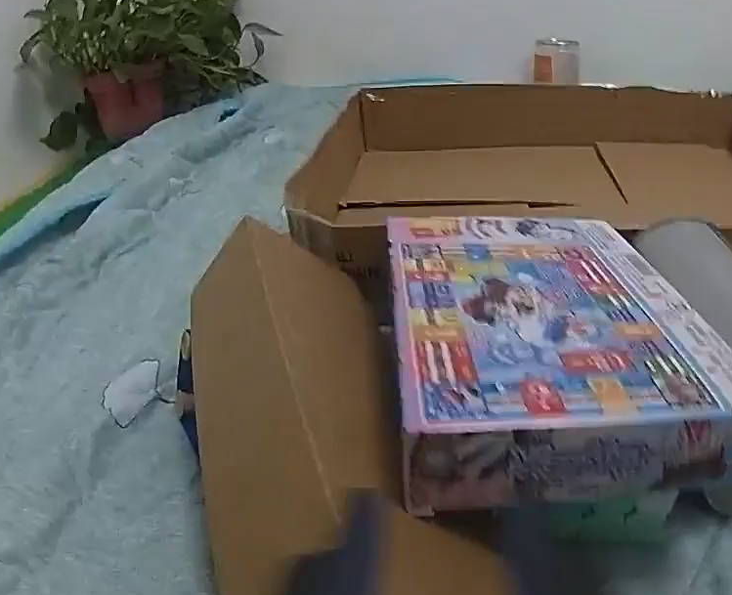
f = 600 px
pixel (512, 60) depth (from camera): 1080 millimetres
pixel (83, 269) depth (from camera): 478 millimetres
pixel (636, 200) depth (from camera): 509 millimetres
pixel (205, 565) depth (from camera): 227 millimetres
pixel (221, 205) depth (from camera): 597 millimetres
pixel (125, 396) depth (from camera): 328 millimetres
